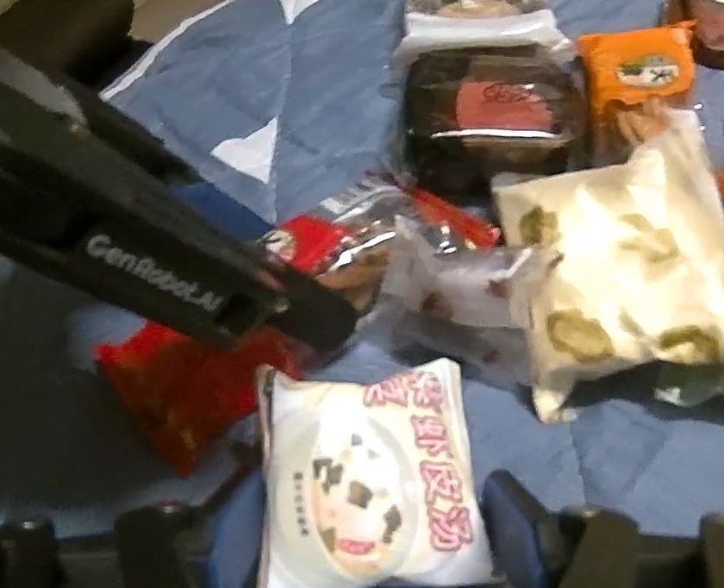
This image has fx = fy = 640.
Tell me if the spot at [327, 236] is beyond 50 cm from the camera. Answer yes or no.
No.
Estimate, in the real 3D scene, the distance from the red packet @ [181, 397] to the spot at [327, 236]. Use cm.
7.2 cm.
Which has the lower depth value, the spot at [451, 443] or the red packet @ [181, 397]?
The spot at [451, 443].
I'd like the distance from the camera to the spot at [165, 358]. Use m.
0.210 m.
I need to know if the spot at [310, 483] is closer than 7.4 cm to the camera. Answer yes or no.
No.
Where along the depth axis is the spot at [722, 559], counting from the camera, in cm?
7.1 cm.
